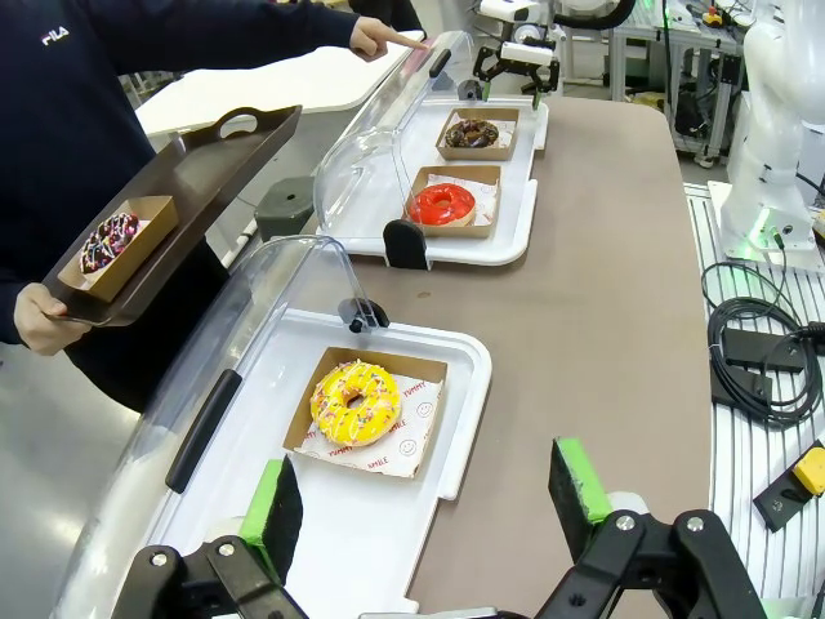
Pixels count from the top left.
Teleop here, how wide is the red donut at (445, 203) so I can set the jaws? Maybe 8.6 cm.
